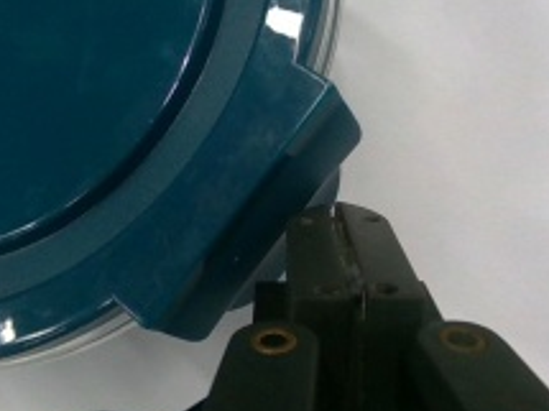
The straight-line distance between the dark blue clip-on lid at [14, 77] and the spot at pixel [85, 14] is two centimetres.
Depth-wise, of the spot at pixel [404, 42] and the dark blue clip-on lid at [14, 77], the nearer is the dark blue clip-on lid at [14, 77].
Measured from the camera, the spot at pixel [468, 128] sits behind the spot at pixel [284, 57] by seven centimetres.
